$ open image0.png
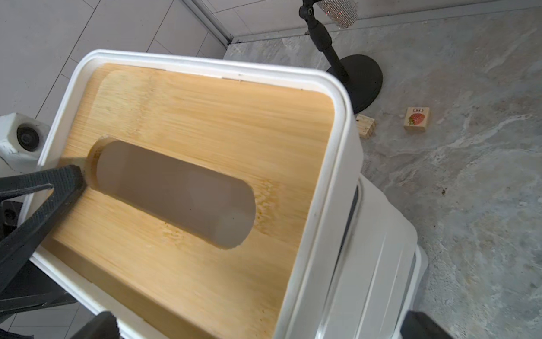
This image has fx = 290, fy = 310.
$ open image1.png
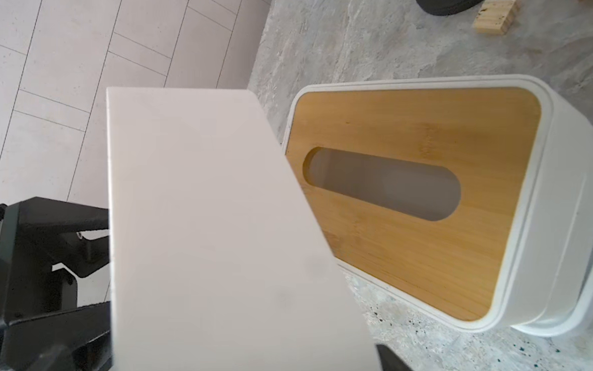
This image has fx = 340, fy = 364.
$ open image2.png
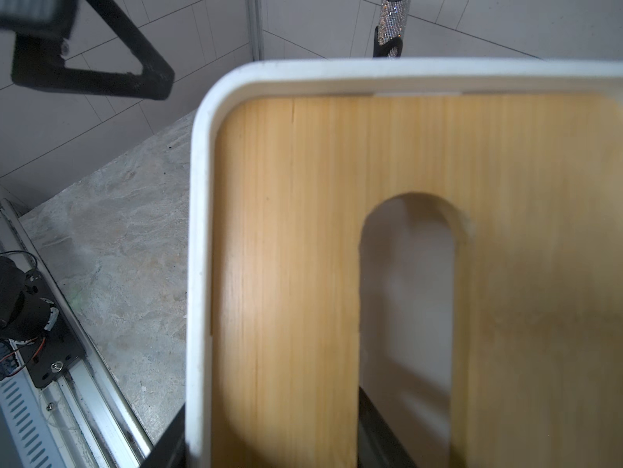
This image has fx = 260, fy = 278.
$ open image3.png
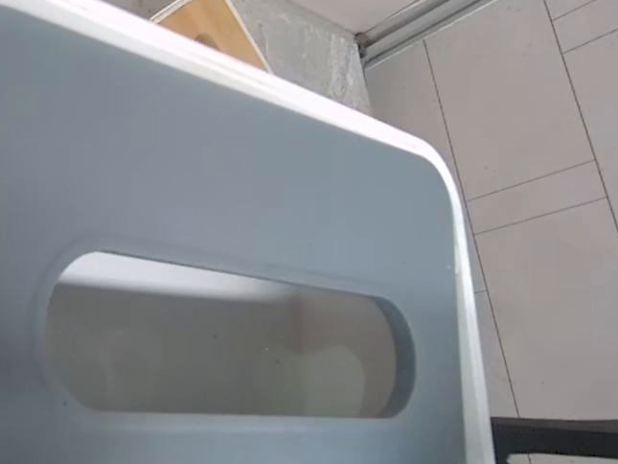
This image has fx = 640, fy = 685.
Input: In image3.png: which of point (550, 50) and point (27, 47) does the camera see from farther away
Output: That's point (550, 50).
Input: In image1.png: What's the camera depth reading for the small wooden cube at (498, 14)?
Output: The small wooden cube at (498, 14) sits about 0.416 m away.
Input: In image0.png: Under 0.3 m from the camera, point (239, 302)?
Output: yes
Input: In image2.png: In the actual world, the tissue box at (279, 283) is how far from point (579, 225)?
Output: 0.093 m or so.
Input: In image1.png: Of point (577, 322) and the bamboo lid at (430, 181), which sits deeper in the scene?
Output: Point (577, 322) is farther.
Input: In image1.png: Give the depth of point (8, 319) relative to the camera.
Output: Depth: 0.150 m.
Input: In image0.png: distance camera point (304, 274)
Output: The depth is 0.114 m.
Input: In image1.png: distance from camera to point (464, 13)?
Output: 0.457 m, roughly.
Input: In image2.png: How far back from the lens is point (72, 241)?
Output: It's 0.458 m away.
